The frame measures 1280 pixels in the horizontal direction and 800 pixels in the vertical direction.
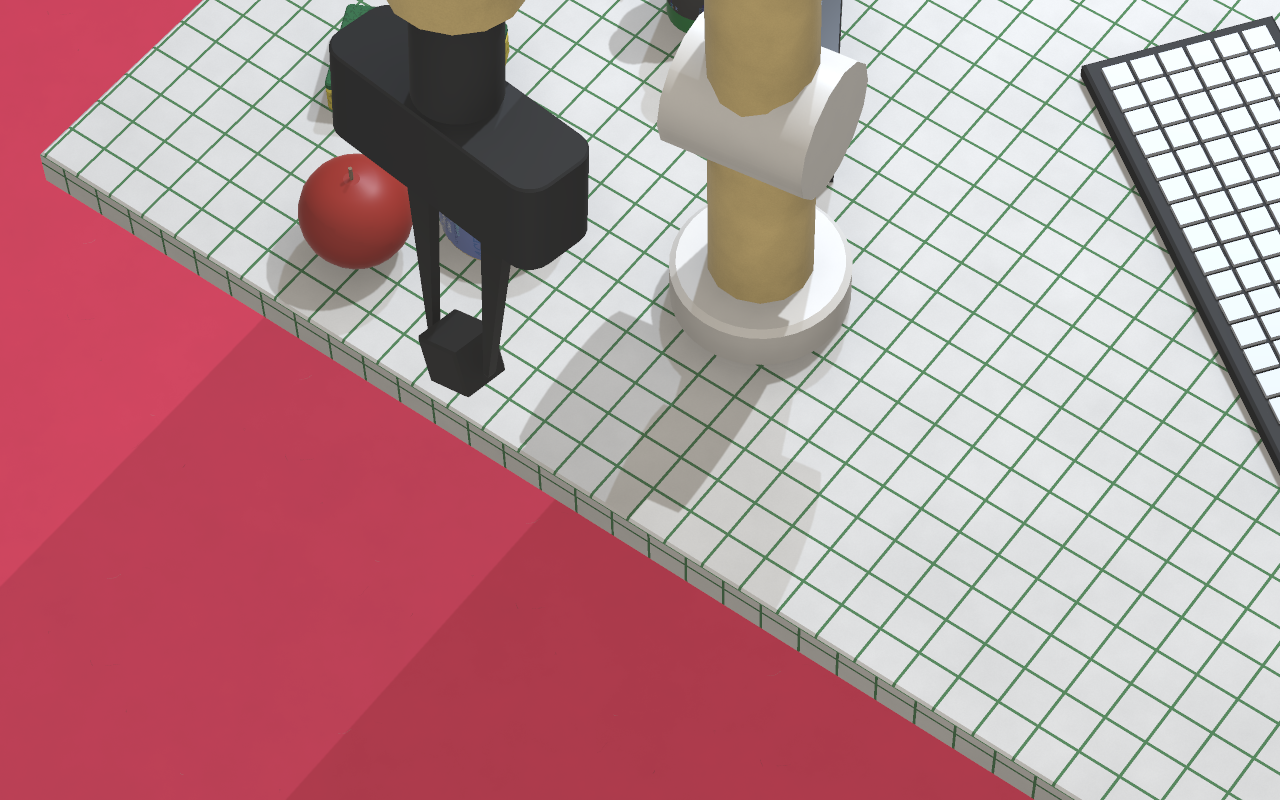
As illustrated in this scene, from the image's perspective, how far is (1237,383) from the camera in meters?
2.163

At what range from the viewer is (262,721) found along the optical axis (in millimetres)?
3067

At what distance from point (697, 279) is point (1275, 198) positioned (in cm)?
36.2

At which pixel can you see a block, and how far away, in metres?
(457,353), 1.751 metres

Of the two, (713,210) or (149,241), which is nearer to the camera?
(713,210)

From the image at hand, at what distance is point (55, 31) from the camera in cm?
349.9

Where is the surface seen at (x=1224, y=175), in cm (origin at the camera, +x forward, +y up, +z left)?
(223.9, 13.8, -36.0)

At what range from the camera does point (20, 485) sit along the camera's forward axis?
3206 millimetres

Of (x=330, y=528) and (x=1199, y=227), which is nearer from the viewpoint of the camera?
(x=1199, y=227)

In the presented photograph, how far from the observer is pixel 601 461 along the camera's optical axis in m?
2.150

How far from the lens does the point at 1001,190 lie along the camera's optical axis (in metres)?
2.258

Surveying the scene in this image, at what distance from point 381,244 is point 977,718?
1.525ft

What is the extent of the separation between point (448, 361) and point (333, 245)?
452 millimetres

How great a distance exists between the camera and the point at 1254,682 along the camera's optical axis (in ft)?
6.751

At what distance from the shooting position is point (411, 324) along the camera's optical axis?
2.209m

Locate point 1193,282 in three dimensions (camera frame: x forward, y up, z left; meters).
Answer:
(2.199, 0.071, -0.335)

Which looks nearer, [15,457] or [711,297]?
[711,297]

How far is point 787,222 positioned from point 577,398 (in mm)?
173
